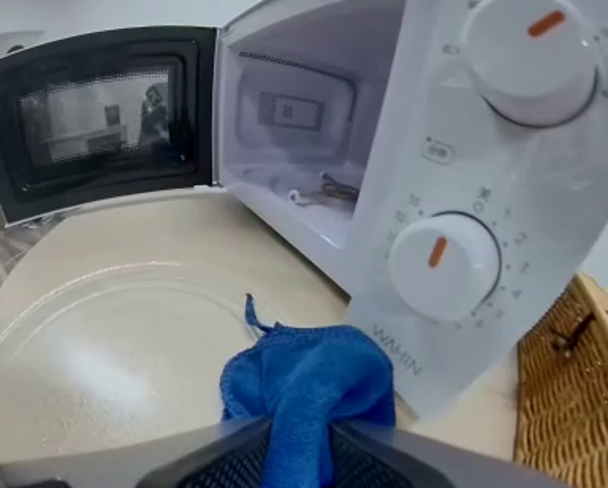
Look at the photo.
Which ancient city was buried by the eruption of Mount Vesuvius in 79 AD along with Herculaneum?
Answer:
Pompeii was buried in that eruption along with Herculaneum.
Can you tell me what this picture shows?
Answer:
A gripper holds a blue cloth in front of an open white microwave, with a clear round glass plate on the pale surface and a woven basket off to the right.
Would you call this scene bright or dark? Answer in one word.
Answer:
Bright
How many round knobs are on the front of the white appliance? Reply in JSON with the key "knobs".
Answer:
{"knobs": 2}
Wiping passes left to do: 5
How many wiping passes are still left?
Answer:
There are 5 wiping passes left.
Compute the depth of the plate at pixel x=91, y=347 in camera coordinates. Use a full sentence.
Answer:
The camera is separated from the plate at pixel x=91, y=347 by 124 mm.
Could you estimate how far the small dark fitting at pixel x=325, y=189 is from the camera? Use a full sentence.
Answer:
The depth of the small dark fitting at pixel x=325, y=189 is 358 mm.
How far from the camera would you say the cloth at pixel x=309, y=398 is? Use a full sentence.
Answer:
The z-distance from the camera to the cloth at pixel x=309, y=398 is 87 mm.
